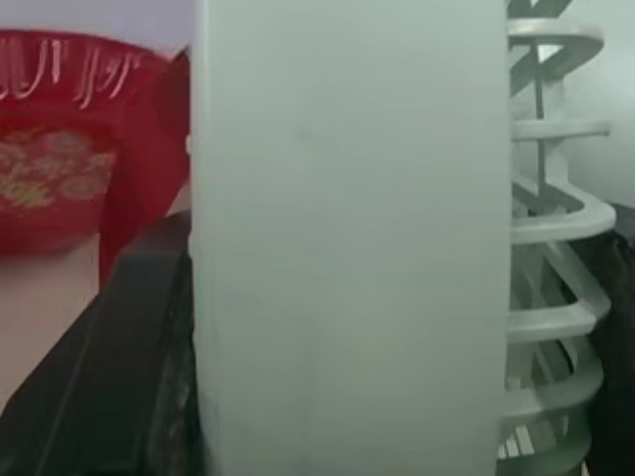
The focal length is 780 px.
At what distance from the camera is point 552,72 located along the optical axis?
75mm

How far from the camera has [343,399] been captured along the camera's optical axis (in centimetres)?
6.3

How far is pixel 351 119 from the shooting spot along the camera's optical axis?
0.06 m

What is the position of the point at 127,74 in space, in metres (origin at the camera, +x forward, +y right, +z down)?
(0.511, -0.125, -0.109)

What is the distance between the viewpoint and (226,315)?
6.1 cm

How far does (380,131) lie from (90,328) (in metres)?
0.03

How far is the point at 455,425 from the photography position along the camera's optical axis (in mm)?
63

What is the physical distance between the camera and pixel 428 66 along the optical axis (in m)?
0.06

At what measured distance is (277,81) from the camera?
0.196 ft

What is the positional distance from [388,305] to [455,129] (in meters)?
0.01

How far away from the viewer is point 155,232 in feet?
0.24

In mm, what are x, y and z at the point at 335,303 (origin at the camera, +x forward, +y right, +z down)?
(61, 1, 5)

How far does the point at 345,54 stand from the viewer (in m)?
0.06

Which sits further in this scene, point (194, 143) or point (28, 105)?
point (28, 105)

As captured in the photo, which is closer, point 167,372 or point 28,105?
point 167,372

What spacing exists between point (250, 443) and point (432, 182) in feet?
0.08

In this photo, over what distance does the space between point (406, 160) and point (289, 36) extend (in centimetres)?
1.3

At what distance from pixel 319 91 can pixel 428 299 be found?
0.060 ft

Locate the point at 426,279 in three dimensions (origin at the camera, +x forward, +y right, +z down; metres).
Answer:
(0.061, 0.008, 0.003)
